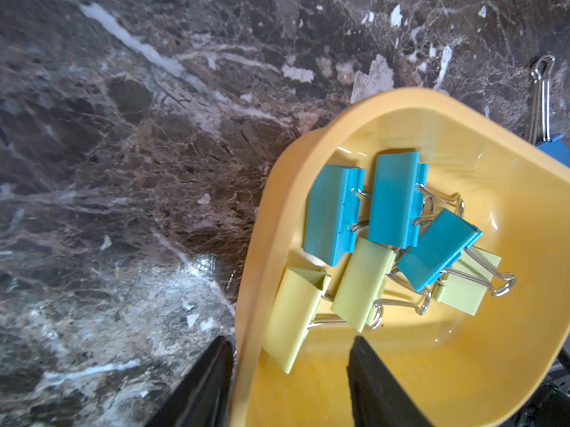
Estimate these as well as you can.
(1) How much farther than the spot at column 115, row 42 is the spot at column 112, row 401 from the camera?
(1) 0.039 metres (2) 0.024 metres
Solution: (1)
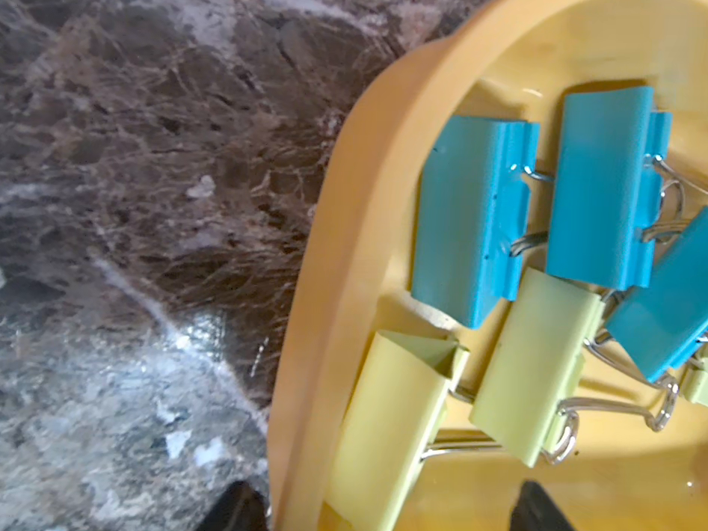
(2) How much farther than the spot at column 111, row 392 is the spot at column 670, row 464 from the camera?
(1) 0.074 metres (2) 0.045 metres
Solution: (1)
